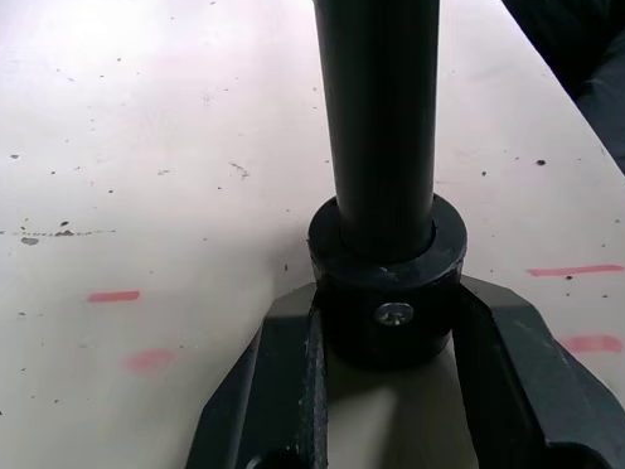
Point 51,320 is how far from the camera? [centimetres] Approximately 11.3cm
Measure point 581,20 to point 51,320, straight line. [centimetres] Approximately 71.8cm
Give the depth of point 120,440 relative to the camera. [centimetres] Approximately 9.3cm
